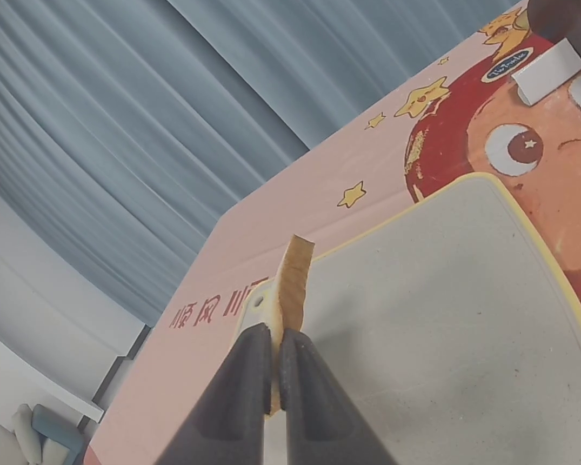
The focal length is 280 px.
### In this image, is the board near 451,336 over 20 cm away from the camera?
no

### dist the board near 451,336 to the spot at pixel 427,390?
2.8 cm

### What distance separates the spot at pixel 303,147 from the camera?
103.5 cm

### Tell me the distance between the camera and the spot at pixel 454,317.
13.2 cm

### For the spot at pixel 361,8 and the spot at pixel 427,390, how much farther from the camera is the first?
54.0 cm

### Depth of the spot at pixel 412,194 from the viewer?
22.4 cm

### Estimate depth: the spot at pixel 149,86.
99.3 cm

### What's the 3D distance the spot at pixel 412,194 to the spot at pixel 361,8?
77.1 cm

